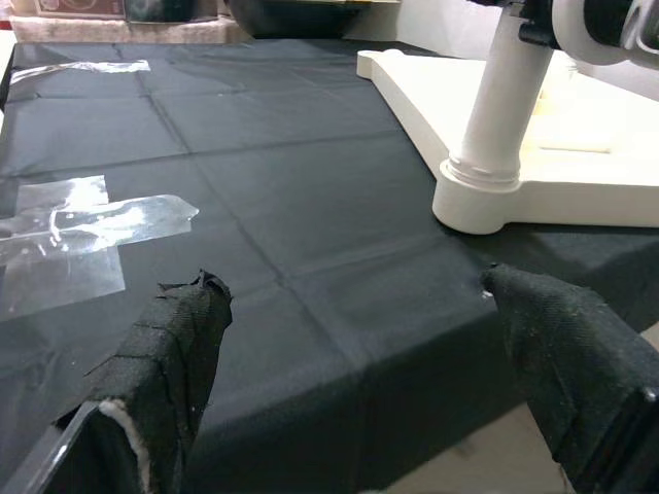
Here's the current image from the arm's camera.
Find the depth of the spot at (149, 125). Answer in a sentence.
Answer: The photo places the spot at (149, 125) at a depth of 17.6 inches.
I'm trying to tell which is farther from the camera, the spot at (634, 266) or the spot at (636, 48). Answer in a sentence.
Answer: Ranking the spot at (634, 266) and the spot at (636, 48) by depth, the farther comes out as the spot at (634, 266).
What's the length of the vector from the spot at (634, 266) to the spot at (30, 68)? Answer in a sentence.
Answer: The estimated distance from the spot at (30, 68) to the spot at (634, 266) is 28.8 inches.
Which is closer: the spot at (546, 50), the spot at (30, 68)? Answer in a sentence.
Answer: Of the spot at (30, 68) and the spot at (546, 50), the one nearer the lens is the spot at (546, 50).
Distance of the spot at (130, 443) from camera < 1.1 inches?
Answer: no
